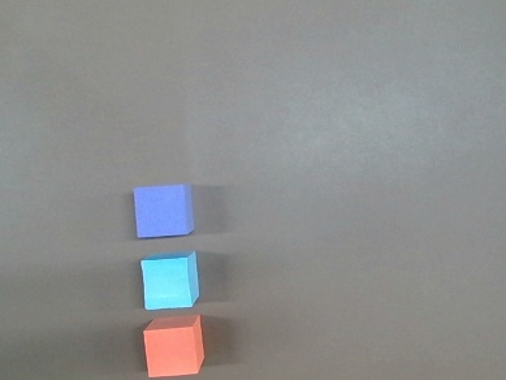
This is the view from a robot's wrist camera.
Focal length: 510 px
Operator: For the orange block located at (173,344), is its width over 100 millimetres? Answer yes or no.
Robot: no
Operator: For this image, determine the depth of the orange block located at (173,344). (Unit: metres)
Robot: ~0.618 metres
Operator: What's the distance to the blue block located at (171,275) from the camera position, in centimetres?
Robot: ~60.9 centimetres
